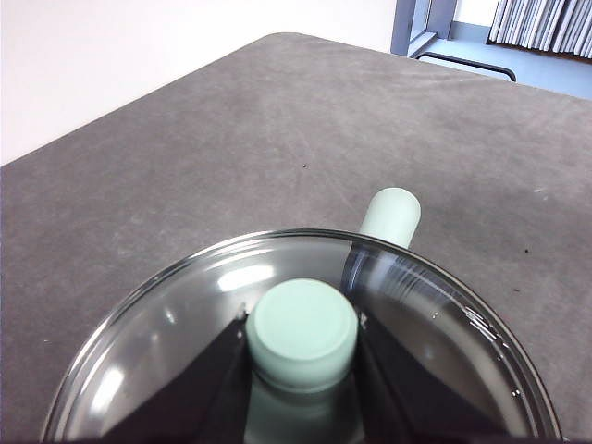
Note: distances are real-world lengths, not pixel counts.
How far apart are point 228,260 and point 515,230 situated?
1.080ft

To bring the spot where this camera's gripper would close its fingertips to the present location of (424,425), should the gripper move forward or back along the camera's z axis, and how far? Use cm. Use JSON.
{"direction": "back", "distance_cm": 5.4}

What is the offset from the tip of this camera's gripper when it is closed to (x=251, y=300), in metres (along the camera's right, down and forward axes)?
(-0.022, 0.003, 0.051)

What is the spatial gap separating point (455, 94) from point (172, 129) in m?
0.404

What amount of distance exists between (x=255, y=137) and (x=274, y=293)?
43.6 cm

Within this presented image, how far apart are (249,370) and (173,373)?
62 mm

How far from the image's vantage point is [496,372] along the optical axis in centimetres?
15.4

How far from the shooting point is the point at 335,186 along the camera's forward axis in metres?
0.457

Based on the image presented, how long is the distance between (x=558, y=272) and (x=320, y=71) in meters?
0.459

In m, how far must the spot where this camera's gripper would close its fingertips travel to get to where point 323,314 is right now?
0.015

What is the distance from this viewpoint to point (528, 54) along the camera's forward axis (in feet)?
9.028

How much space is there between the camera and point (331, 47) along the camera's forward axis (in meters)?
0.746

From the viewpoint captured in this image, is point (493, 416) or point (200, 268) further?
point (200, 268)

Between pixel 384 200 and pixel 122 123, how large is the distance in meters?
0.420

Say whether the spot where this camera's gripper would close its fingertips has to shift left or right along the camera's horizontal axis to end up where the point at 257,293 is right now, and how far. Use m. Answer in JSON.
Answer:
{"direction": "left", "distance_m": 0.020}

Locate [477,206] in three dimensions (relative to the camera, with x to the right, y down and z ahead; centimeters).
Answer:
(18.0, -1.6, 43.3)

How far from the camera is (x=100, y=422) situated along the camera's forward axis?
14.2 centimetres

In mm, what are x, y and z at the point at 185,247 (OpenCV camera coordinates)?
(-108, 23, 385)

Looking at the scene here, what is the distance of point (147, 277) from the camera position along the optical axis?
0.359 metres

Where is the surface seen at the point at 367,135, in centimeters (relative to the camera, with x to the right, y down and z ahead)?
(8.2, -11.0, 53.3)

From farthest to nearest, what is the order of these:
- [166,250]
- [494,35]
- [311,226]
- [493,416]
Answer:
[494,35] → [311,226] → [166,250] → [493,416]

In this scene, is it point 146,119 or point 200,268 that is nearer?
point 200,268

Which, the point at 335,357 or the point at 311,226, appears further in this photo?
the point at 311,226

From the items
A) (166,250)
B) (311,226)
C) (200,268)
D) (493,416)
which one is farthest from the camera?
(311,226)

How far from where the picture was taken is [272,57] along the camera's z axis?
711 mm

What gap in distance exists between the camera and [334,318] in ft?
0.357

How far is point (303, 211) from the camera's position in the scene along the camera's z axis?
42.6 cm
